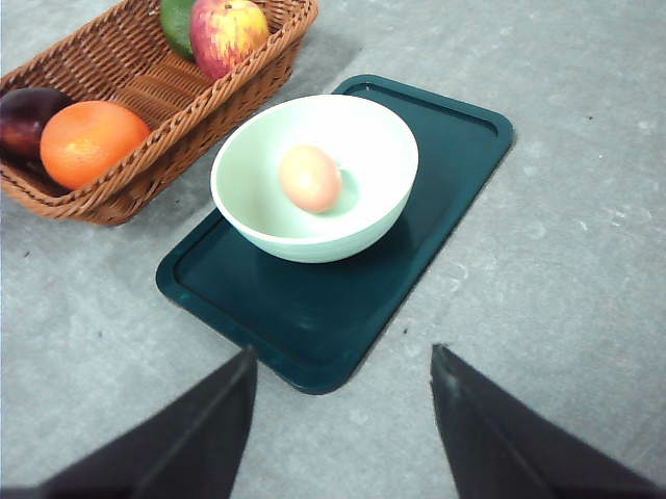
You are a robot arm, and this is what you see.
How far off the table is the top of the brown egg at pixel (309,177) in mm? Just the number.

43

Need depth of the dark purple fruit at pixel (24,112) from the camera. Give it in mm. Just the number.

361

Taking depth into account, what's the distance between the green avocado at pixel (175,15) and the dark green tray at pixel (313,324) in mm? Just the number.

327

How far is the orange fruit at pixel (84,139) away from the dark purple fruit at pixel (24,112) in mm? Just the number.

74

